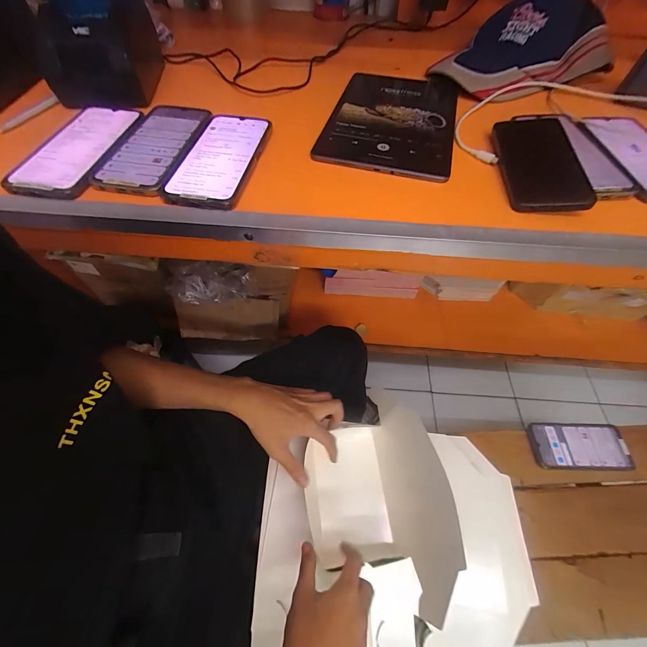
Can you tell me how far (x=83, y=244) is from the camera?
1.075 ft

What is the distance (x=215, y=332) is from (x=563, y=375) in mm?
1279

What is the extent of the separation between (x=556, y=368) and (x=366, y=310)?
826 mm

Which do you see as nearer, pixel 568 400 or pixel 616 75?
pixel 616 75

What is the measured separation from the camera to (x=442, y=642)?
39.8 cm

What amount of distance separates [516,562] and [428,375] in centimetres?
70.4

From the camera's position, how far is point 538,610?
0.433 m

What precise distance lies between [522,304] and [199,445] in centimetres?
96.5

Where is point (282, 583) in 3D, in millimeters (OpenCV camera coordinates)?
(-57, 358, 410)

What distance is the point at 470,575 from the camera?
43.0cm

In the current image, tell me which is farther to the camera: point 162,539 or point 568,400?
point 568,400

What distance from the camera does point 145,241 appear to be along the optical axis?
31.6 centimetres

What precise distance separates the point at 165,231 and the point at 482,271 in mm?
333

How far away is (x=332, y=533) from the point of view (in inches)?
17.80

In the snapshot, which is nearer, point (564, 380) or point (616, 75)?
point (616, 75)

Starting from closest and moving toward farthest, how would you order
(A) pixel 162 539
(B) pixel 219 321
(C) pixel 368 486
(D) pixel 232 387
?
(A) pixel 162 539
(D) pixel 232 387
(C) pixel 368 486
(B) pixel 219 321

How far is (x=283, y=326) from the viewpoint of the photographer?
0.843 metres

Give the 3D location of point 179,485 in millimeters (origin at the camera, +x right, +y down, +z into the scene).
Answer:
(-200, 224, 413)

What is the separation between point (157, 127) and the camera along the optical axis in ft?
1.225

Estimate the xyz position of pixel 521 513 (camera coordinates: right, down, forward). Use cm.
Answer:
(33.7, 32.5, 50.7)

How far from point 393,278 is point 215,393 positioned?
641 mm

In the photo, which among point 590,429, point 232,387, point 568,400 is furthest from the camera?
point 568,400

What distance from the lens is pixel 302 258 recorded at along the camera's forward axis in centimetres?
32.2
